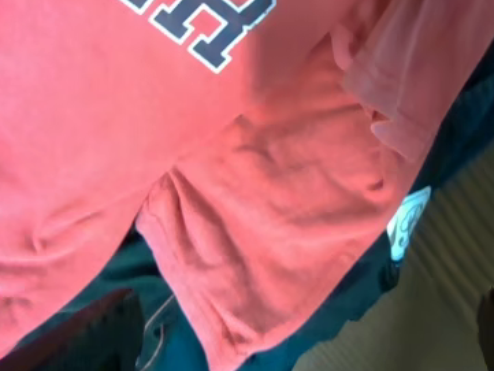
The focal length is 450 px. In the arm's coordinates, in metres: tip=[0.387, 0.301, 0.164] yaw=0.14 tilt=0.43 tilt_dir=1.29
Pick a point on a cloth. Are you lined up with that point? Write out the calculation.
Cloth: at (268, 208)
Where the gripper would land: (263, 205)
Gap right in the picture ≈ 0.003 m
Gap up in the picture ≈ -0.002 m
Picture right, in the arm's axes = (cos(yaw), sin(yaw)) = (cos(0.14), sin(0.14)) = (0.990, 0.140)
Picture up, in the arm's axes = (-sin(yaw), cos(yaw)) = (-0.140, 0.990)
Move = gap right × picture right + gap up × picture up = 0.003 × (0.990, 0.140) + (-0.002) × (-0.140, 0.990) = (0.003, -0.002) m
Target = tip + move = (0.387, 0.301) + (0.003, -0.002) = (0.390, 0.299) m
Distance to move = √(0.003² + (-0.002)²) = 0.004 m
Lined up (within 0.02 m)? 0.004 < 0.02, so yes
